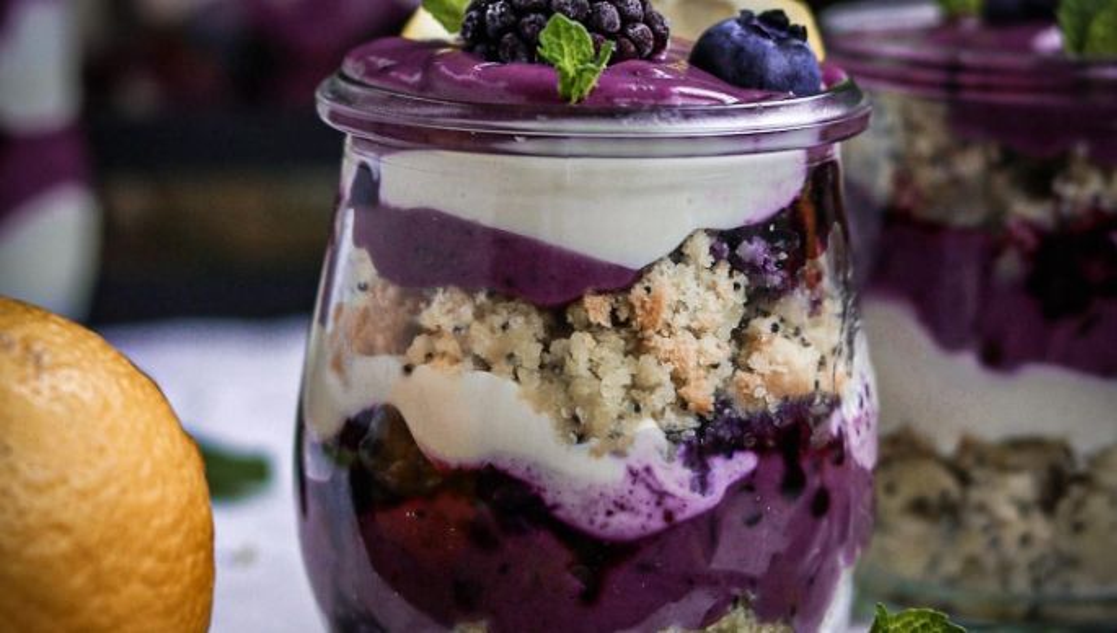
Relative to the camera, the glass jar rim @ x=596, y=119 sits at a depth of 27.7 centimetres.
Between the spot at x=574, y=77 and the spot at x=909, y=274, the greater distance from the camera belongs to the spot at x=909, y=274.
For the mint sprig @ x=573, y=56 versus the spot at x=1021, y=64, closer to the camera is the mint sprig @ x=573, y=56.
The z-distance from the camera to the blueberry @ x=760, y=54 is 29.1 centimetres.
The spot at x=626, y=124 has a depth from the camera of 27.7 centimetres.
